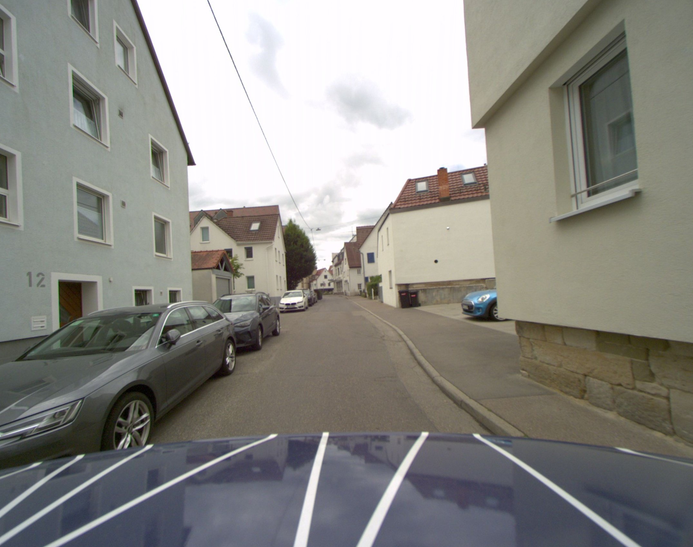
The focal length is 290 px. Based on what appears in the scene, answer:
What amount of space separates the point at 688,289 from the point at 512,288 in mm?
1930

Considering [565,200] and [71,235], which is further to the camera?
[71,235]

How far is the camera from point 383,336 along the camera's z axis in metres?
9.70

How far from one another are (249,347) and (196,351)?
9.22 ft

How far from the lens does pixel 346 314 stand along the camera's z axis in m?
17.3

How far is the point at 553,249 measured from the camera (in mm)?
3433

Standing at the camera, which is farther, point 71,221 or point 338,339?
point 338,339

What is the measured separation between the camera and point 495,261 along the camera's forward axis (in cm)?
454

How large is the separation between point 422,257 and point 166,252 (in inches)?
502

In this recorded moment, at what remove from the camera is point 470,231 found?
16480 millimetres

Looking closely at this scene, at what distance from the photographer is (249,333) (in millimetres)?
6795

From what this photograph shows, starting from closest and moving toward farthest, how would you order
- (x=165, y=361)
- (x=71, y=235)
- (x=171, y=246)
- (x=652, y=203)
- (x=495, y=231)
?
(x=652, y=203) < (x=165, y=361) < (x=495, y=231) < (x=71, y=235) < (x=171, y=246)

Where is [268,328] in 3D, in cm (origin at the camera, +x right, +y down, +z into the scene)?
(-230, 158, 827)

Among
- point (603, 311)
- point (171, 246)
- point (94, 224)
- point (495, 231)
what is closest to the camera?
point (603, 311)

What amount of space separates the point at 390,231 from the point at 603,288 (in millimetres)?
15582

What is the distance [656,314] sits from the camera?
96.0 inches

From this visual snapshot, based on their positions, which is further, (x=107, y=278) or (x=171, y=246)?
(x=171, y=246)

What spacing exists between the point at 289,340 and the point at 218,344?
4.64 metres

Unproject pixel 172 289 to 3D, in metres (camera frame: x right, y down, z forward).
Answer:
(-6.59, 0.59, 10.57)

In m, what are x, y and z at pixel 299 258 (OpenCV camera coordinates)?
(-5.99, -1.90, 36.50)

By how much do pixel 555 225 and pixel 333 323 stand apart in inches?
423

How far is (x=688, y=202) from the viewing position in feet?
7.33

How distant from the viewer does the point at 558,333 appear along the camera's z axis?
3.37 m
